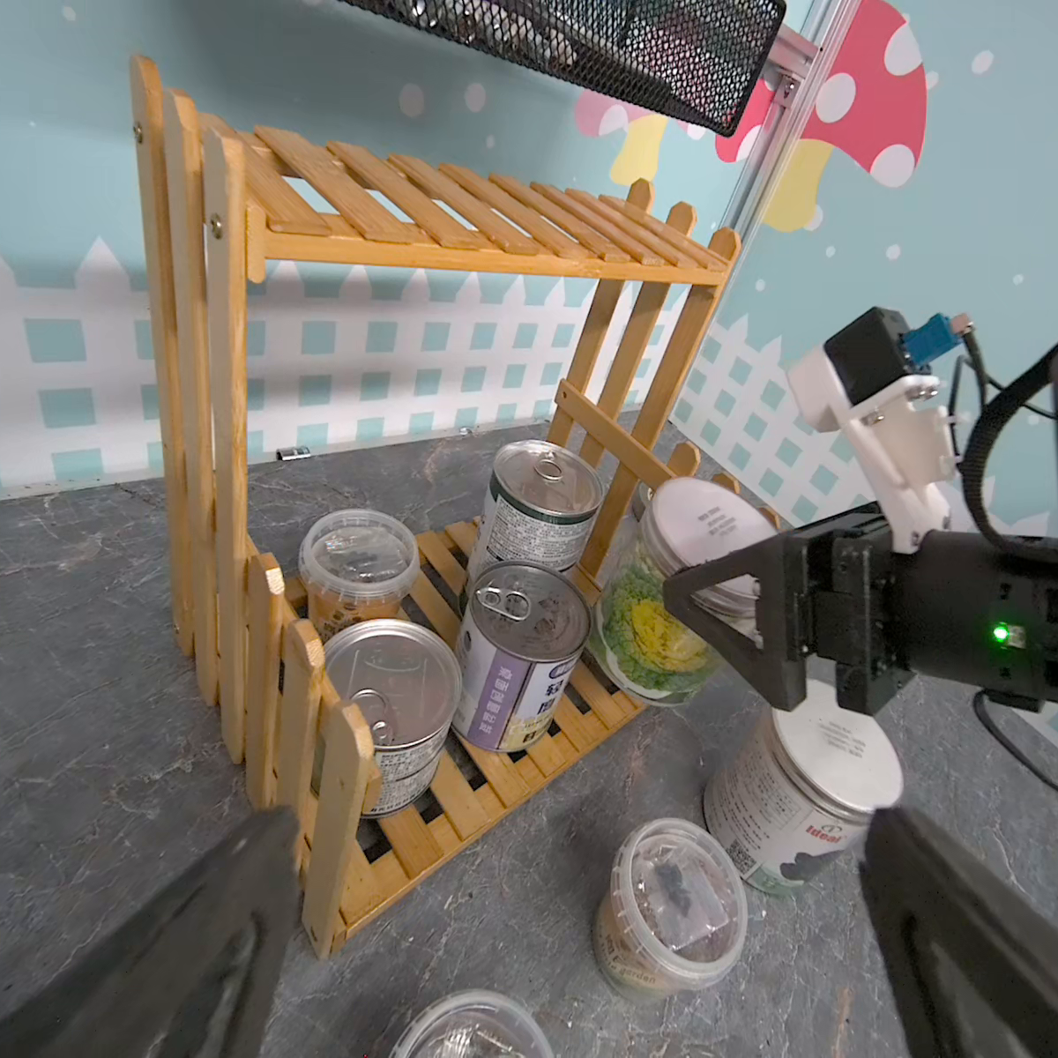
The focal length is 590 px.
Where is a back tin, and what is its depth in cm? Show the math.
Position in the image: (544, 505)
Edge pixels: (484, 505), (589, 532)
Span in the image = √((589 − 484)² + (532 − 505)²) = 108 px
Physical span ≈ 6.9 cm
Distance from the camera = focal length × physical span / span in the image = 590 × 6.9 / 108 = 37.7 cm
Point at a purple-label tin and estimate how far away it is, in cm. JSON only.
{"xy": [520, 651], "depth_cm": 32.0}
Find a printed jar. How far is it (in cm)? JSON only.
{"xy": [802, 787], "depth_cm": 33.0}
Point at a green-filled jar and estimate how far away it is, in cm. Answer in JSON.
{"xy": [643, 632], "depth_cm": 33.7}
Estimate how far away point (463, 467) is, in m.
0.611
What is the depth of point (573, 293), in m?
0.709
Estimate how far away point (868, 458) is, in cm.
24.8
